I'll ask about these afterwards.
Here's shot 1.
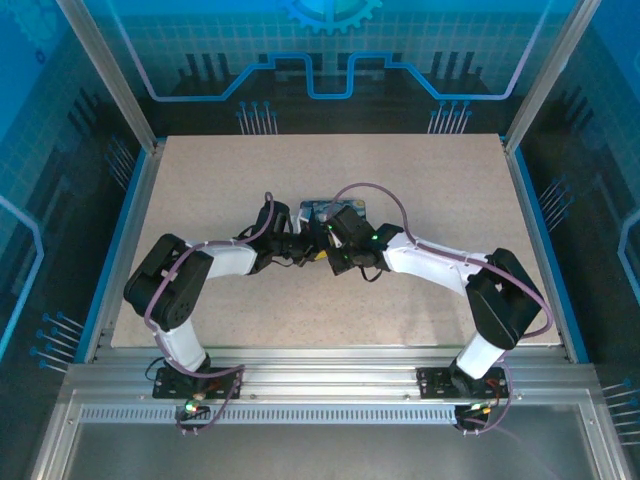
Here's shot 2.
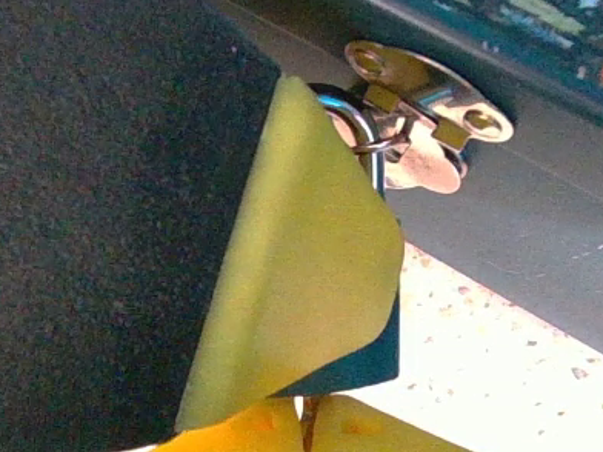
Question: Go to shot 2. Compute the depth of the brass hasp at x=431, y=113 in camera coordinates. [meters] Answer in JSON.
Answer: {"answer_m": 0.087}

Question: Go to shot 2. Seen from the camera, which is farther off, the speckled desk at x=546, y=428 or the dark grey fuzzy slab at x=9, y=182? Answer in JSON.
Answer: {"answer": "speckled desk"}

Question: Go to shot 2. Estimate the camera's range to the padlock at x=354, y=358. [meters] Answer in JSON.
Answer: {"answer_m": 0.086}

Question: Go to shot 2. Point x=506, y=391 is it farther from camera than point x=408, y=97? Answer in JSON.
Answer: {"answer": true}

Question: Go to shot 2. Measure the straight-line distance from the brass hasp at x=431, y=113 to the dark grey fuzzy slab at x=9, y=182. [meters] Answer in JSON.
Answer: {"answer_m": 0.062}

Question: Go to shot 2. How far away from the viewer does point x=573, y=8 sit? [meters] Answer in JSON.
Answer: {"answer_m": 0.073}

